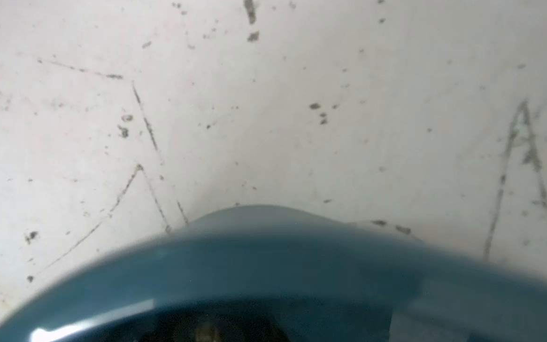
**Report the point-to-point distance between the spot at (367, 179) and the spot at (532, 234). In millimetres, please.**
Estimated: 47 millimeters.

**what depth is the spot at (141, 195) at
In millimetres, please.**
About 94 millimeters from the camera.

**How far does the camera sit from the spot at (367, 179), in millimetres?**
Its depth is about 100 millimeters.

**Need depth of the spot at (532, 234) from the camera. In millimetres, please.**
Looks like 106 millimeters.

**Checking: how far is the spot at (29, 298) from the spot at (134, 86), in millimetres?**
77 millimeters

**Could you tell me how far apart the spot at (151, 123) and the spot at (141, 195) really are, in millimetres?**
It's about 21 millimeters.

